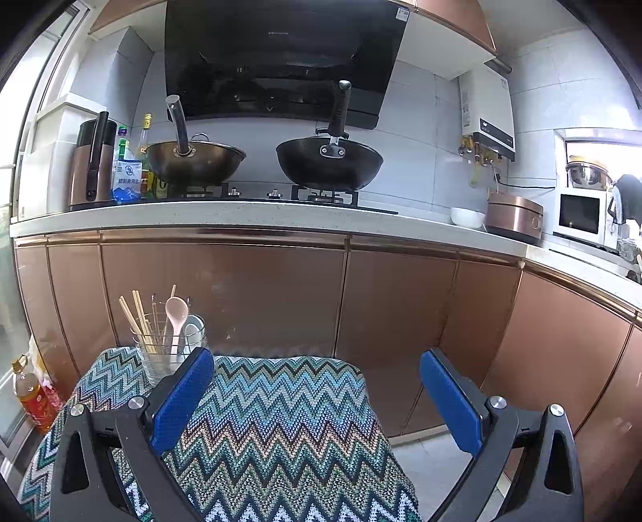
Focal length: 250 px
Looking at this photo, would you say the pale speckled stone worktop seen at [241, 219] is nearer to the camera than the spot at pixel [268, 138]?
yes
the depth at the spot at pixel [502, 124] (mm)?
804
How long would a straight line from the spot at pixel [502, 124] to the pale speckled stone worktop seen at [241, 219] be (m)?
1.344
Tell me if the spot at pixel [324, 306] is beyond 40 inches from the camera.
no
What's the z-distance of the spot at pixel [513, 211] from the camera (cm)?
81.2
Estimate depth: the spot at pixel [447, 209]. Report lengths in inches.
42.8
